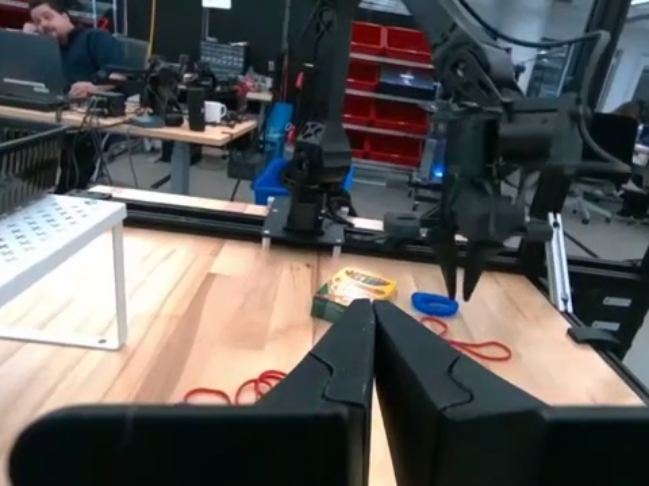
1. What distance is the surface at 212,344 from the camera at? No need to be exact.
42 centimeters.
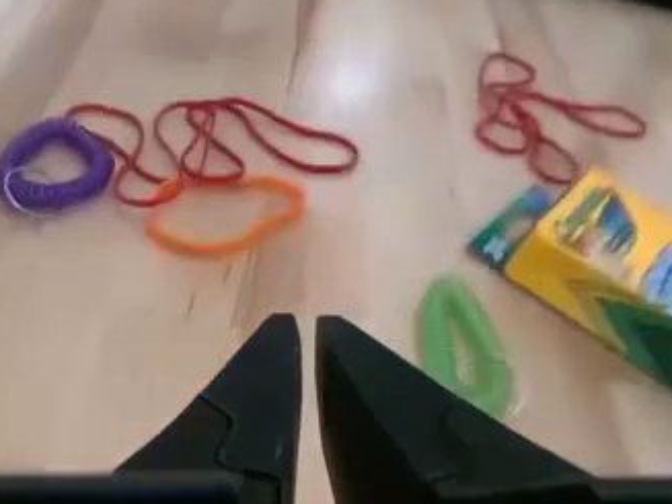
2. What distance is the surface at 586,147 from the camera at? No need to be exact.
40 centimeters.
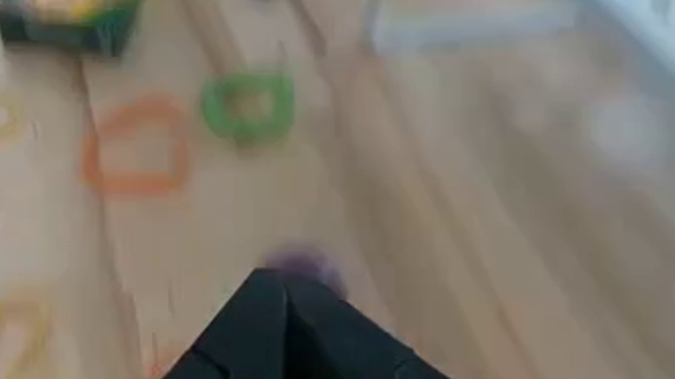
3. What distance is the surface at 570,321 from the camera at? No need to be exact.
31 centimeters.
